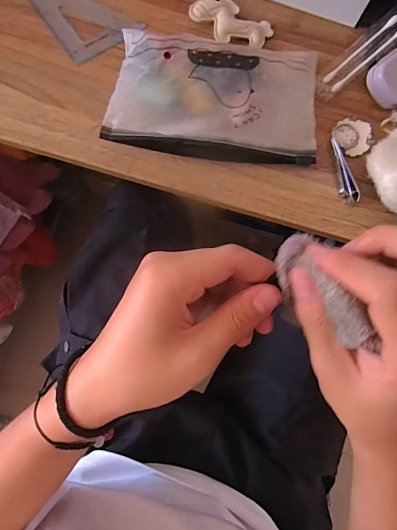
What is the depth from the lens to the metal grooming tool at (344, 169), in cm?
30.3
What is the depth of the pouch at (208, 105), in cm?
30.2
